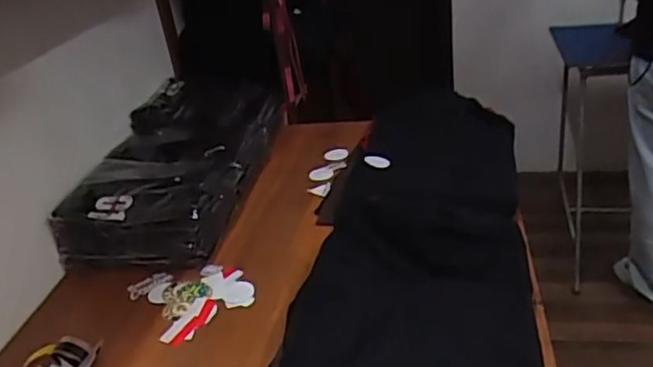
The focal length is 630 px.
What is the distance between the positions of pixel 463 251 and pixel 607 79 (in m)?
1.34

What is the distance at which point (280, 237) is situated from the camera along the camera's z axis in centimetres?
125.5

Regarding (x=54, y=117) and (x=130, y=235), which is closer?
(x=130, y=235)

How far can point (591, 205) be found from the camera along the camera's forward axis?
250.6 centimetres

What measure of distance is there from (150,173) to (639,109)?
1.48 metres

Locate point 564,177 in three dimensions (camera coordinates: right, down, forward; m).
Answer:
(1.038, -0.024, 2.751)

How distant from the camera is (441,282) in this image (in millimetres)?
1008

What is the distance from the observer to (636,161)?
207.9 cm

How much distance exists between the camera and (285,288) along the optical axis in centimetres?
113.4

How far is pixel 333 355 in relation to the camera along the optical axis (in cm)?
85.7

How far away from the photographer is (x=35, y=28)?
1.44 metres

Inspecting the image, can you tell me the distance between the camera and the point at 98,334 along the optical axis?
109.8 cm

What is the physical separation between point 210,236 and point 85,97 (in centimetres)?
54.2

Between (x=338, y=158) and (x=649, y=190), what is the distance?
1147mm

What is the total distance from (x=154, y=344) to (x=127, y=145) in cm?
59.2

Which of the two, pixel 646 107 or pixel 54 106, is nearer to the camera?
pixel 54 106

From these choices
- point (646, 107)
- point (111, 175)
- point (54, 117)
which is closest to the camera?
point (111, 175)

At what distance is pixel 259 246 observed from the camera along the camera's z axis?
1212 millimetres

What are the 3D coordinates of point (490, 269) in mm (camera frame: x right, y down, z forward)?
(265, 138, 1020)

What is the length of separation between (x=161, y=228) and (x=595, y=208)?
1924 millimetres

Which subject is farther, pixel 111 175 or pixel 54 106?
pixel 54 106

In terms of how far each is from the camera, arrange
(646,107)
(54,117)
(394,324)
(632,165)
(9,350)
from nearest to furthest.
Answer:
(394,324) < (9,350) < (54,117) < (646,107) < (632,165)

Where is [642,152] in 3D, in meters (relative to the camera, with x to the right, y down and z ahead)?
(1.014, -0.100, 2.029)
